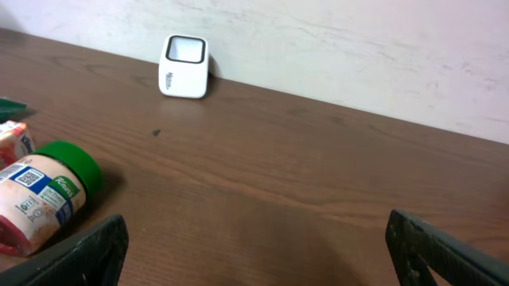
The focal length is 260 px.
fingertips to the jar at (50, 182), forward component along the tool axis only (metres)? 0.106 metres
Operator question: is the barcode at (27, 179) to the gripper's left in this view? yes
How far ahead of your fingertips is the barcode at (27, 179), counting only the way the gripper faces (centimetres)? 9.9 centimetres
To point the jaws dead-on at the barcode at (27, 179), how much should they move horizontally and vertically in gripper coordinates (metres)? 0.179 metres to the left and 0.040 metres down
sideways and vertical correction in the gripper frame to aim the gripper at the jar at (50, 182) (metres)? 0.168 metres to the left and 0.047 metres down
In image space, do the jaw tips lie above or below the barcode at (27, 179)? below
